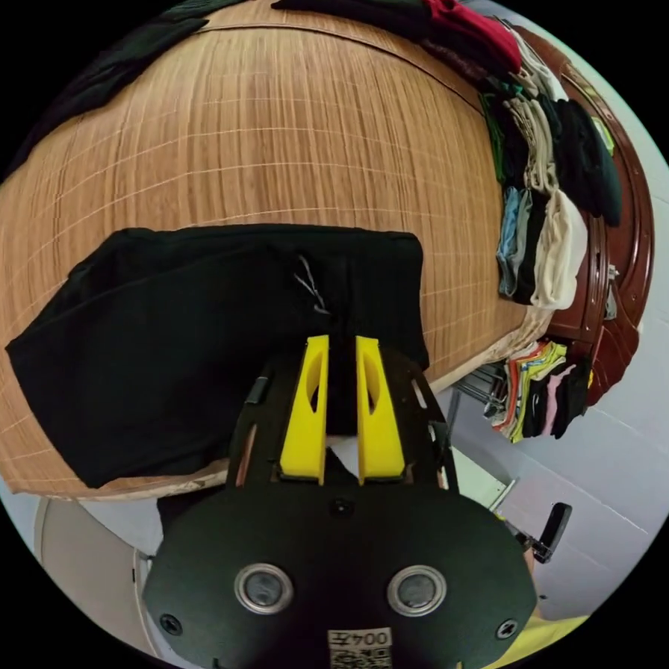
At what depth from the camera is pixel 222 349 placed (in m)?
0.198

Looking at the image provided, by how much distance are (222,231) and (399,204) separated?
0.821 ft

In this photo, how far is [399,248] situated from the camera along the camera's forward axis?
0.865 ft

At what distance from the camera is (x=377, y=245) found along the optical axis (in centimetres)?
25.1

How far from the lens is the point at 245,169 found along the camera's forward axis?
0.185 meters

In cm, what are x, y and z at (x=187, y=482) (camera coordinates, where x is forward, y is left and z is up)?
(22.8, 23.3, -22.7)

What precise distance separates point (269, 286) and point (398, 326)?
18.7 cm

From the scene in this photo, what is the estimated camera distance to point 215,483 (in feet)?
0.821

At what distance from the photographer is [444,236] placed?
1.081ft

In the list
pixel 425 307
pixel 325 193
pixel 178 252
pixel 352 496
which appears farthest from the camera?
pixel 425 307

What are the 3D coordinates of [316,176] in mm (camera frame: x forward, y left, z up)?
(221, 24, 197)

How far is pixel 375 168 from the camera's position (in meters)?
0.248

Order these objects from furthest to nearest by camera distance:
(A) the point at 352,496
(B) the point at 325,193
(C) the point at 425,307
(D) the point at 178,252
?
(C) the point at 425,307
(B) the point at 325,193
(D) the point at 178,252
(A) the point at 352,496

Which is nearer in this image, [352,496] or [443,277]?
[352,496]

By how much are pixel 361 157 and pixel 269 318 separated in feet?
0.842

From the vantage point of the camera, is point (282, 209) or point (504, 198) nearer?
point (282, 209)

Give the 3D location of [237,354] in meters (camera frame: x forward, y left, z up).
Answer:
(0.208, 0.103, -0.020)

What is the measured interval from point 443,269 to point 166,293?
0.413 metres

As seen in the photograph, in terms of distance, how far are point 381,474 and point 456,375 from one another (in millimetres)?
473

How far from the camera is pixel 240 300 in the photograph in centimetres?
20.0

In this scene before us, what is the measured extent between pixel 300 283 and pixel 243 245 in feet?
0.239

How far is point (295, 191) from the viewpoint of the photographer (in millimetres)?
217

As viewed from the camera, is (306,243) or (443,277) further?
(443,277)
